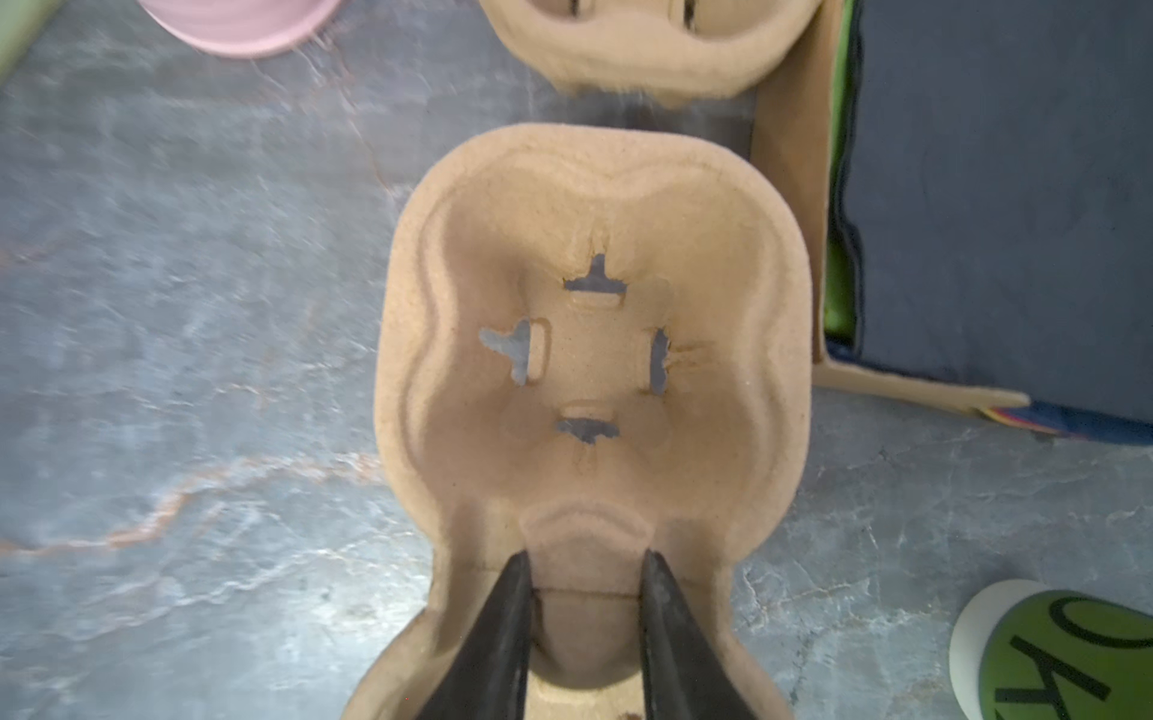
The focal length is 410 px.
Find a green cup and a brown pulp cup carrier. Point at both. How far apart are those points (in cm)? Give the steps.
Green cup: pixel (1060, 654), depth ≈ 12.9 cm
Brown pulp cup carrier: pixel (593, 348), depth ≈ 14.1 cm
Difference in the image plane ≈ 17.5 cm
Depth difference = 14.1 - 12.9 = 1.2 cm
Total distance = sqrt(difference in the image plane^2 + depth difference^2) = sqrt(17.5^2 + 1.2^2) = 17.5 cm
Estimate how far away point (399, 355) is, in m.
0.096
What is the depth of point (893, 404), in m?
0.164
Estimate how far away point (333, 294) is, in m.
0.159
